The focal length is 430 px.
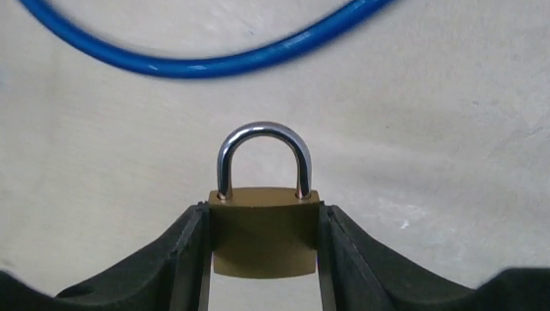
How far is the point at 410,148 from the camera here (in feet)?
0.697

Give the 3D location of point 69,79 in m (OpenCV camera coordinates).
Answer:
(-0.131, -0.048, 0.266)

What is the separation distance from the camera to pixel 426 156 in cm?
21.1

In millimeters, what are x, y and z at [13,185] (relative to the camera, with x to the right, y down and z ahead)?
(-187, 22, 303)

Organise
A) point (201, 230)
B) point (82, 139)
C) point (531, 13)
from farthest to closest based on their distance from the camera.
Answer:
point (82, 139)
point (531, 13)
point (201, 230)

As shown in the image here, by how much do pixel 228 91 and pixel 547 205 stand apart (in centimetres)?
16.8

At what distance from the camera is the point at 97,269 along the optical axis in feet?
0.974

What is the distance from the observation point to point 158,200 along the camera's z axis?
0.267 m

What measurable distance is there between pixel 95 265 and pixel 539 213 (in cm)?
27.1

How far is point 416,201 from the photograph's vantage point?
21.8 cm

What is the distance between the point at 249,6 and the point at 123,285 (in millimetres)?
175

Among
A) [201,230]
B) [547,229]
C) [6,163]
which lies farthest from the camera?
[6,163]

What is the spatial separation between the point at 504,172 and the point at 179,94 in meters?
0.174

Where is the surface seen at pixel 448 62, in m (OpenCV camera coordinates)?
(0.081, -0.044, 0.197)

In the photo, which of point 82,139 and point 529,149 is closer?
point 529,149

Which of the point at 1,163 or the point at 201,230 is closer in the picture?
the point at 201,230

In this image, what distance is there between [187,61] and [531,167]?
0.588 ft

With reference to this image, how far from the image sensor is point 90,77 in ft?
0.854

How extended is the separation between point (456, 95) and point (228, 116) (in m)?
0.118

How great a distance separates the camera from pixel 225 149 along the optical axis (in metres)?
0.134

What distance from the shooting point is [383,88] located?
20.9cm

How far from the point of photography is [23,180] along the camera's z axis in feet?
0.980

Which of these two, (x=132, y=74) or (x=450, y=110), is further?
(x=132, y=74)
